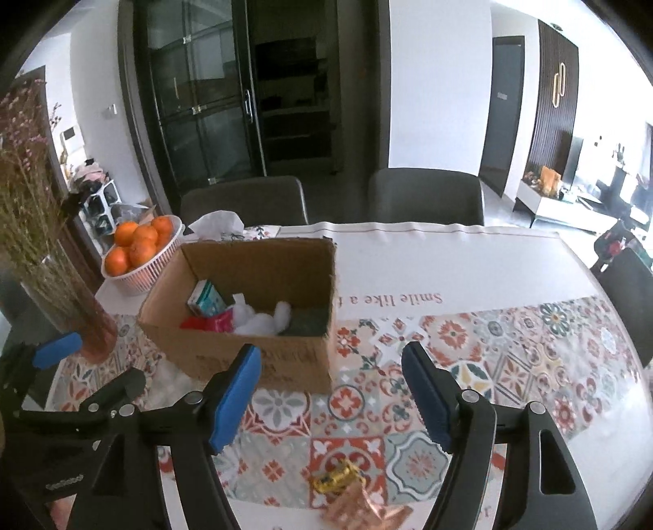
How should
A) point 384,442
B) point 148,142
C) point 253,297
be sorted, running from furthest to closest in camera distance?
point 148,142
point 253,297
point 384,442

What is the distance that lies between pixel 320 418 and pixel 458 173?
2.389 feet

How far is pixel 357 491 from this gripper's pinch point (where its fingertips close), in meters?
0.22

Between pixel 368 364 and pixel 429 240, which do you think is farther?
pixel 429 240

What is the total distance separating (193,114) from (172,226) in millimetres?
1089

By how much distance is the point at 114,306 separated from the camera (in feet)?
1.48

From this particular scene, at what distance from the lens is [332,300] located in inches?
9.59

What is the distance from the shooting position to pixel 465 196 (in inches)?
25.32

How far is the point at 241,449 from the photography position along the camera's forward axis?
0.26m

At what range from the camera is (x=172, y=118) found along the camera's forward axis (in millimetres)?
1105

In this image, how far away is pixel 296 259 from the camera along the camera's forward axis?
0.34 metres

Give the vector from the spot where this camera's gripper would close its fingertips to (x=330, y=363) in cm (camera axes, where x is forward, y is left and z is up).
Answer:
(13.5, 0.1, -5.4)

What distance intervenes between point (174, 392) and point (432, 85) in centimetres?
156.1

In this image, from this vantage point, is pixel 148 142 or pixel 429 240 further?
pixel 148 142

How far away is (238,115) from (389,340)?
1446 mm

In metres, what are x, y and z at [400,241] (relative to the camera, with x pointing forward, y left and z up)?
(0.565, -0.164, 0.090)

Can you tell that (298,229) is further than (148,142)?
No

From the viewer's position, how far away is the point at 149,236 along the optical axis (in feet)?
1.54

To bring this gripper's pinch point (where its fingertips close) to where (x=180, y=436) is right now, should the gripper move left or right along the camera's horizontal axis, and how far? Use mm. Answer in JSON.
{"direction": "left", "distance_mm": 46}

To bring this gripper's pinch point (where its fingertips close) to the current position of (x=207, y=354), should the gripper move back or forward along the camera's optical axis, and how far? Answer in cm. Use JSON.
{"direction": "forward", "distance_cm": 12.7}

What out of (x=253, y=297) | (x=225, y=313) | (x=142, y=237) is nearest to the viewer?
(x=225, y=313)

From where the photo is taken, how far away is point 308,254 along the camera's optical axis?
332 mm

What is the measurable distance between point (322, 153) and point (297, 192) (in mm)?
1067

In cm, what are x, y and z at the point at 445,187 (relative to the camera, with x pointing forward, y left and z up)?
(63.9, -33.3, 26.9)

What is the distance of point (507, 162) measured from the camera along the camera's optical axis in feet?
7.03

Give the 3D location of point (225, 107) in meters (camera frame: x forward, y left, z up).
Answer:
(1.108, 0.605, 1.007)

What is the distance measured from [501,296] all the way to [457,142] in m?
1.17
